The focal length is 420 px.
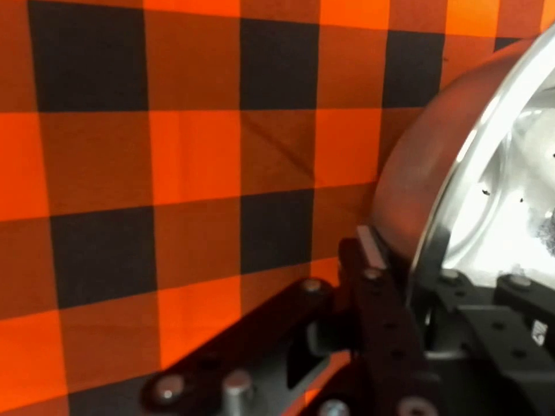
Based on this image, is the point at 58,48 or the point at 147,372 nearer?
the point at 58,48

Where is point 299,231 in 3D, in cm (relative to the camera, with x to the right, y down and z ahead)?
(1.1, 1.3, 22.1)

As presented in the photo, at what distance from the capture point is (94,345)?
19.2 cm

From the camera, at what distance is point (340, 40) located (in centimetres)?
20.6

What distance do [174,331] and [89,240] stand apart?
5.9 cm

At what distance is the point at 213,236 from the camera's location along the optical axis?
20.3 cm

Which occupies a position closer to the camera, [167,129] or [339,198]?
[167,129]

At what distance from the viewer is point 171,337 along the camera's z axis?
0.205 m

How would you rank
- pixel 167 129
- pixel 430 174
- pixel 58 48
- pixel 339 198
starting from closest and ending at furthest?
pixel 430 174, pixel 58 48, pixel 167 129, pixel 339 198

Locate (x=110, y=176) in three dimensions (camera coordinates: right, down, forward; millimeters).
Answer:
(-69, -13, 179)

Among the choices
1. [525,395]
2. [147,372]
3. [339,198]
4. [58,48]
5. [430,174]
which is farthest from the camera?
[339,198]

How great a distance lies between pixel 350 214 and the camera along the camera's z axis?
231 mm

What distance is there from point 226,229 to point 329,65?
0.309 feet

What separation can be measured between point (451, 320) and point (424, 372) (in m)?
0.028

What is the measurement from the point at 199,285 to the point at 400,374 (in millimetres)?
140

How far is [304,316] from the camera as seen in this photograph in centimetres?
10.7

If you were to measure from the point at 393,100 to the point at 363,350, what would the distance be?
0.546 feet

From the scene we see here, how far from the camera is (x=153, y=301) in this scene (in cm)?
19.8

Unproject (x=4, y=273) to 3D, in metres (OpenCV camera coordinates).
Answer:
(-0.106, 0.025, 0.172)

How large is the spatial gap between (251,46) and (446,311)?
14.1 cm

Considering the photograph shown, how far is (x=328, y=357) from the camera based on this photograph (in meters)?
0.124

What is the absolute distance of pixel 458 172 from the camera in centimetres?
11.4
